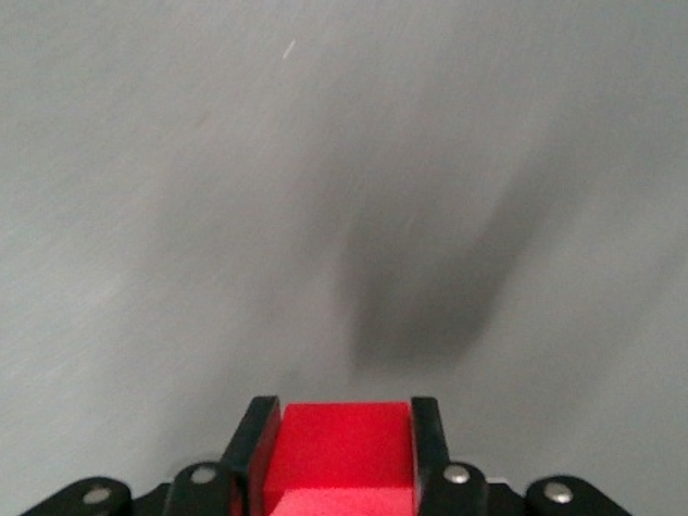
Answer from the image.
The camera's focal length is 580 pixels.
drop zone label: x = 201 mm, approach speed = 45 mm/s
Input: What's the z-distance of the point at 244,406 from the camera? Tell me briefly.
Output: Close to 212 millimeters.
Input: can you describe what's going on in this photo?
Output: a gripper with two black fingers is holding a red block at the bottom of the view. behind it is a plain grey surface with a soft dark shadow across it, and nothing else is really in sight.
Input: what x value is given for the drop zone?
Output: the drop zone's x value is 201 mm.
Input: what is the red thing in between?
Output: the red block is between the two black gripper fingers.
Input: Is the point at 23,400 further back in the scene than the red cube at 339,473?
Output: yes
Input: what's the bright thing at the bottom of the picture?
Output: a red block
Input: distance from camera to the point at 554,385? Tell me briefly.
Output: 219 millimeters, roughly.
